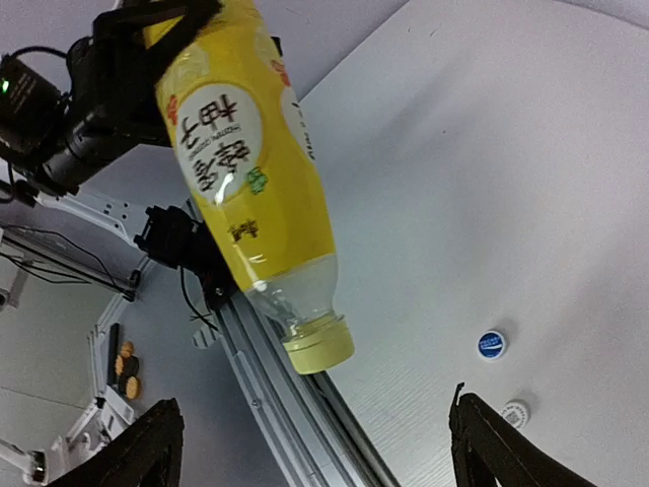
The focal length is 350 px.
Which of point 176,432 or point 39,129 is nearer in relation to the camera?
point 176,432

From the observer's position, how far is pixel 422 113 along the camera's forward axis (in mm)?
483

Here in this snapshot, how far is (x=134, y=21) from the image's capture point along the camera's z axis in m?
0.14

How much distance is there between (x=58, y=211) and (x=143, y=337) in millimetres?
318

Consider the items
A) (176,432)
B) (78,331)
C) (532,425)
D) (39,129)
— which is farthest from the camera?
(78,331)

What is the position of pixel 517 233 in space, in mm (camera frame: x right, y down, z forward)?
(218, -11, 337)

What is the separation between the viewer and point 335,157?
1.805 feet

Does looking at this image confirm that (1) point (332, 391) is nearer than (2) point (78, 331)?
Yes

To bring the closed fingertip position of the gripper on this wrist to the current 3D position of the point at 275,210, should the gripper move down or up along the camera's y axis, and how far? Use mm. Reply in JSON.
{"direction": "up", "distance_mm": 65}

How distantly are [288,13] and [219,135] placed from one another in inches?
23.60

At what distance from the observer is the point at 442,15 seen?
21.69 inches

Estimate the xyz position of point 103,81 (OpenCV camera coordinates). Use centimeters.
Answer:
(-11.1, -8.4, 14.4)

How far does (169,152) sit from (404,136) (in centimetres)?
45.2

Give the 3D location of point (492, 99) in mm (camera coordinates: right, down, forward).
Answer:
(245, -202, 419)

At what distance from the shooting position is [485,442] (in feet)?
0.23

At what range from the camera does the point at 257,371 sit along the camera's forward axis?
0.45 m

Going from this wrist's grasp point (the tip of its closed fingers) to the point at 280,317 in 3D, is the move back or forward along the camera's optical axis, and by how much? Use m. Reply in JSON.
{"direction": "forward", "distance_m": 0.055}

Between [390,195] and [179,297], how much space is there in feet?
1.43

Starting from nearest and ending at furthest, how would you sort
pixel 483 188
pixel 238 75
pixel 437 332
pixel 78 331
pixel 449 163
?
pixel 238 75, pixel 437 332, pixel 483 188, pixel 449 163, pixel 78 331

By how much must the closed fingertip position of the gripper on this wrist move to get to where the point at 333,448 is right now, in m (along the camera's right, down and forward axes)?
(0.018, 0.179, 0.255)

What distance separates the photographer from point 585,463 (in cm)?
20.6

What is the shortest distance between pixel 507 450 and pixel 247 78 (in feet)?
0.52

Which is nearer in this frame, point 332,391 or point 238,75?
point 238,75

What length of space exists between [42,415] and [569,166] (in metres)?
2.20

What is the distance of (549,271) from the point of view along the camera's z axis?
0.30m

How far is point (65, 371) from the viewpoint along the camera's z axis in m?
1.21

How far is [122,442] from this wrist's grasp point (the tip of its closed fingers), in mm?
54
